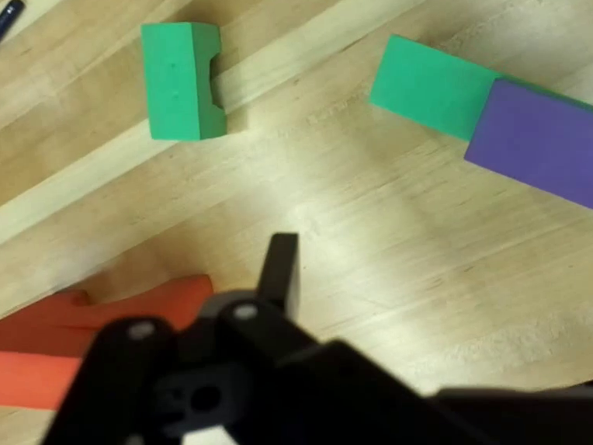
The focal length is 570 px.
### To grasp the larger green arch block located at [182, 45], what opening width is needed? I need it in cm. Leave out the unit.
4.1

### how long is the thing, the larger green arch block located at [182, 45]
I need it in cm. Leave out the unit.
7.4

